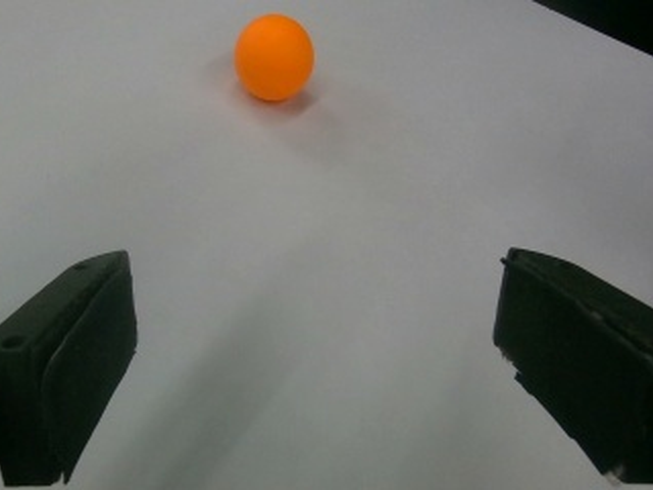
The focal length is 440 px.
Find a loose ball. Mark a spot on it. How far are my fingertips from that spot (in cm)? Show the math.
Where the fingertips would meet: at (309, 274), depth ≈ 11.4 cm
Loose ball: at (274, 58), depth ≈ 20.6 cm
Forward = object depth - fingertip depth = 20.6 - 11.4 = 9.2 cm
Right of the fingertips ≈ -0.8 cm
Down from the fingertips ≈ -9.5 cm
Straight-line distance = √(forward² + right² + down²) = √(9.2² + (-0.8)² + (-9.5)²) = 13.2 cm
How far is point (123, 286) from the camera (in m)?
0.082
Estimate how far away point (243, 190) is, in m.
0.196
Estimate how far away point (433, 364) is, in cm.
16.4
